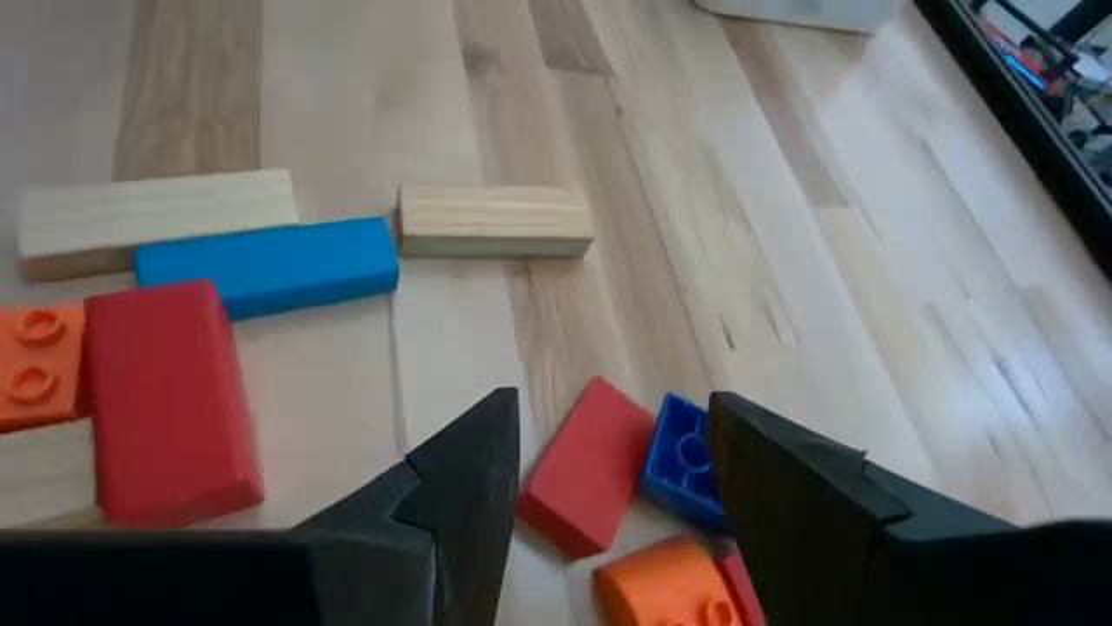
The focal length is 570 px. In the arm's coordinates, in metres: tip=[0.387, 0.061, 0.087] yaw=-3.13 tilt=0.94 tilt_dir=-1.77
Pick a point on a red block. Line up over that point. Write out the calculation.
Red block: at (589, 459)
Going straight down, the gripper lands at: (537, 496)
Gap right in the picture: about 0.018 m
Gap up in the picture: about 0.015 m
Picture right, in the arm's axes = (cos(yaw), sin(yaw)) = (cos(-3.13), sin(-3.13)) = (-1.000, -0.012)
Picture up, in the arm's axes = (-sin(yaw), cos(yaw)) = (0.012, -1.000)
Move = gap right * picture right + gap up * picture up = 0.018 * (-1.000, -0.012) + 0.015 * (0.012, -1.000) = (-0.018, -0.015) m
New position = tip + move = (0.387, 0.061) + (-0.018, -0.015) = (0.369, 0.046) m
Length of the move = sqrt((-0.018)^2 + (-0.015)^2) = 0.023 m
Already lined up (within 0.02 m)? 0.023 >= 0.02, so no
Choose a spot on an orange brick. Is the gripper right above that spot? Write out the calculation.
Orange brick: at (669, 583)
Going straight down, the gripper lands at: (537, 496)
Gap right in the picture: about 0.043 m
Gap up in the picture: about -0.020 m
Picture right, in the arm's axes = (cos(yaw), sin(yaw)) = (cos(-3.13), sin(-3.13)) = (-1.000, -0.012)
Picture up, in the arm's axes = (-sin(yaw), cos(yaw)) = (0.012, -1.000)
Move = gap right * picture right + gap up * picture up = 0.043 * (-1.000, -0.012) + (-0.020) * (0.012, -1.000) = (-0.043, 0.019) m
New position = tip + move = (0.387, 0.061) + (-0.043, 0.019) = (0.344, 0.080) m
Length of the move = sqrt((-0.043)^2 + 0.019^2) = 0.047 m
Lined up (within 0.02 m)? 0.047 >= 0.02, so no
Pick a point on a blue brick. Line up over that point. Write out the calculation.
Blue brick: at (687, 456)
Going straight down, the gripper lands at: (537, 496)
Gap right in the picture: about 0.052 m
Gap up in the picture: about 0.018 m
Picture right, in the arm's axes = (cos(yaw), sin(yaw)) = (cos(-3.13), sin(-3.13)) = (-1.000, -0.012)
Picture up, in the arm's axes = (-sin(yaw), cos(yaw)) = (0.012, -1.000)
Move = gap right * picture right + gap up * picture up = 0.052 * (-1.000, -0.012) + 0.018 * (0.012, -1.000) = (-0.052, -0.019) m
New position = tip + move = (0.387, 0.061) + (-0.052, -0.019) = (0.335, 0.042) m
Length of the move = sqrt((-0.052)^2 + (-0.019)^2) = 0.055 m
Already lined up (within 0.02 m)? 0.055 >= 0.02, so no
